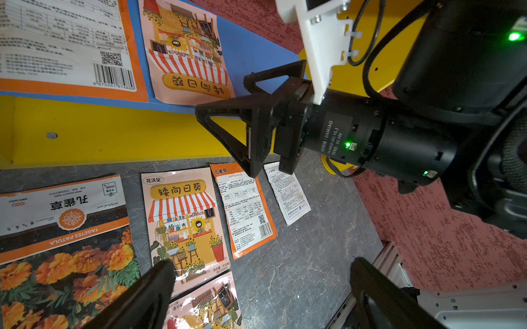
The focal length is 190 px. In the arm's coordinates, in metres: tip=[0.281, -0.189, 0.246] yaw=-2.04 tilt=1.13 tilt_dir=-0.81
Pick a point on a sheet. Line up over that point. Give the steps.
Sheet: at (189, 76)
Going straight down, the gripper lands at: (164, 278)
Offset right in the picture ~ -0.052 m, after correcting for the viewing angle (in raw pixels, the point is right of the landing spot)
Offset up in the picture ~ 0.205 m
Picture right, in the arm's axes = (cos(yaw), sin(yaw)) = (cos(-2.04), sin(-2.04)) = (-0.452, -0.892)
Picture up, in the arm's axes = (-sin(yaw), cos(yaw)) = (0.892, -0.452)
Move = offset right * picture right + offset up * picture up = -0.052 * (-0.452, -0.892) + 0.205 * (0.892, -0.452) = (0.206, -0.046) m
New position = tip + move = (0.281, -0.189) + (0.206, -0.046) = (0.487, -0.235) m
Length of the move = sqrt(0.206**2 + (-0.046)**2) = 0.211 m
Lined up before moving (within 0.02 m)? 0.211 >= 0.02, so no
